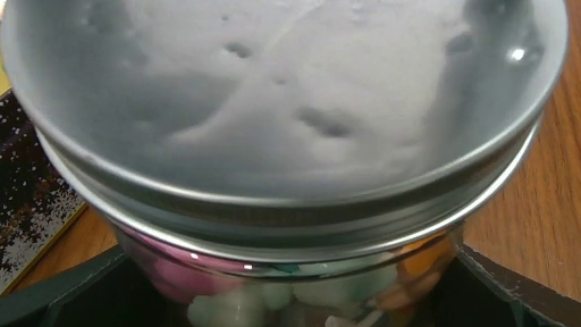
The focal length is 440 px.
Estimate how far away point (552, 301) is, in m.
0.086
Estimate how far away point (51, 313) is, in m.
0.080
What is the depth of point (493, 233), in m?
0.159
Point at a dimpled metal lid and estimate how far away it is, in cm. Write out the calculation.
Pixel: (254, 49)
Endpoints: (3, 51), (564, 51)
Apparent size = 564 - 3 = 561 px
Physical size ≈ 7.5 cm
Distance from the camera = focal length × physical size / apparent size = 440 × 7.5 / 561 = 5.9 cm
